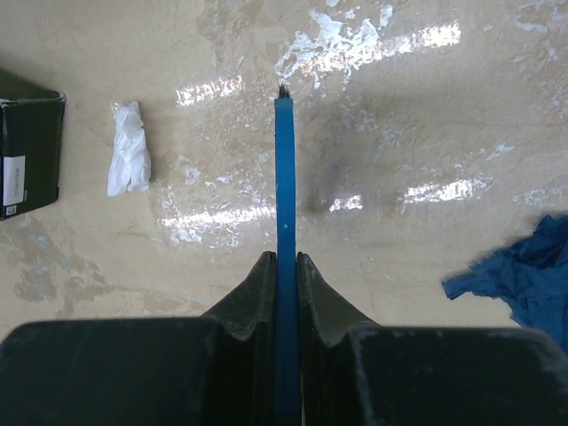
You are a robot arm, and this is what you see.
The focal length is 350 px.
Is it the case that the spot at pixel x=106, y=284 lies farther from the camera than the spot at pixel x=384, y=201?
a. Yes
b. No
a.
Which is nearer in depth, the spot at pixel x=392, y=401 or the spot at pixel x=158, y=63?
a. the spot at pixel x=158, y=63
b. the spot at pixel x=392, y=401
b.
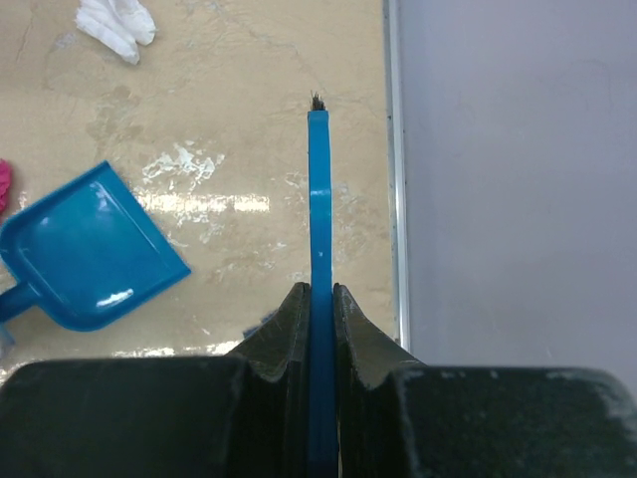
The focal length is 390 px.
Is it the case that the spot at pixel x=23, y=236 lies farther from the camera than the spot at pixel x=609, y=245?
a. No
b. Yes
b.
Which is nearer in depth, the spot at pixel x=563, y=91 or the spot at pixel x=97, y=85?
a. the spot at pixel x=97, y=85
b. the spot at pixel x=563, y=91
b.
